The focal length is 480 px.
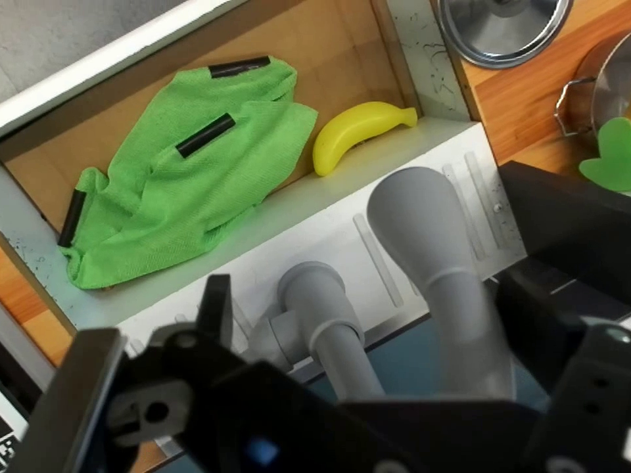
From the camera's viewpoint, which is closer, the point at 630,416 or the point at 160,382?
the point at 630,416

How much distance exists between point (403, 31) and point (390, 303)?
0.688 ft

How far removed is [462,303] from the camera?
0.522ft

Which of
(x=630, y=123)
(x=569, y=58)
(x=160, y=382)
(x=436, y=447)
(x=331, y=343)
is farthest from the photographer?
(x=569, y=58)

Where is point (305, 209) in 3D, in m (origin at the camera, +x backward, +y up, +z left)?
(-0.354, 0.020, 0.007)

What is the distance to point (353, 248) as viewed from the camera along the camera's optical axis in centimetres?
35.1

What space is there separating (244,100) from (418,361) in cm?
23.1

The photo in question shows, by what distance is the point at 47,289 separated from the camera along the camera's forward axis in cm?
32.4

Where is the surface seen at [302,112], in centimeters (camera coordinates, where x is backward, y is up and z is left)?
(-35.5, 9.2, 1.0)

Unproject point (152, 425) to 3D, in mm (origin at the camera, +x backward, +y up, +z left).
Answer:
(-111, -44, 38)

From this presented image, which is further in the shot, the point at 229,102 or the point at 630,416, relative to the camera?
the point at 229,102

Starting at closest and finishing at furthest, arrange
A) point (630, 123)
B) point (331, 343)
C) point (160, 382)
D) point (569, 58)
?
point (160, 382) → point (331, 343) → point (630, 123) → point (569, 58)

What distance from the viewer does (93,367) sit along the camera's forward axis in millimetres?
99

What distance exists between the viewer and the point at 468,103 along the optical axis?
1.144 feet

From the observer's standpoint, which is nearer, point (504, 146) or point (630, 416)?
point (630, 416)

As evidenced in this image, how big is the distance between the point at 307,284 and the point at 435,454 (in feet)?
0.797

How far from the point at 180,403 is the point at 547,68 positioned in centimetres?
33.7

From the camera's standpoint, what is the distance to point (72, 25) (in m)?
0.744

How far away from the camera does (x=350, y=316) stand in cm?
29.5

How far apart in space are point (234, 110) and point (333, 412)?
0.324 metres

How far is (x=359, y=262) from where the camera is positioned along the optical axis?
355 millimetres

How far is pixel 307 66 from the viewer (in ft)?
1.288
